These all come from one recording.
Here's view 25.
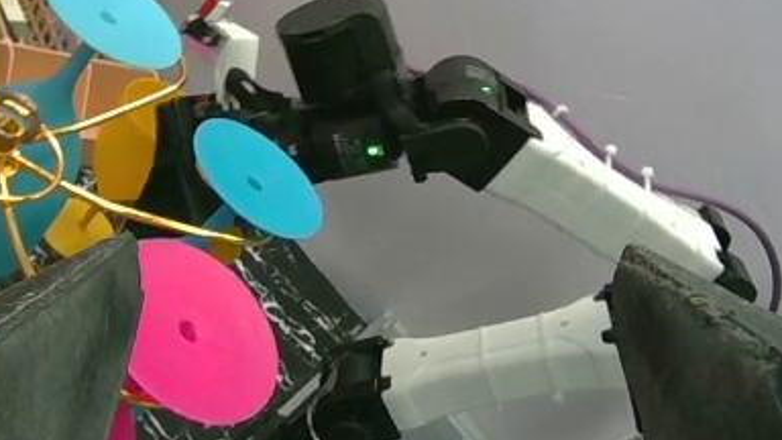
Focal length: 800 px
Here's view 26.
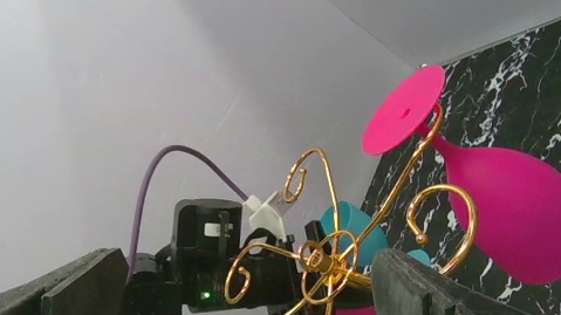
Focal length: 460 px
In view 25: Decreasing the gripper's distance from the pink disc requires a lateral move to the left.
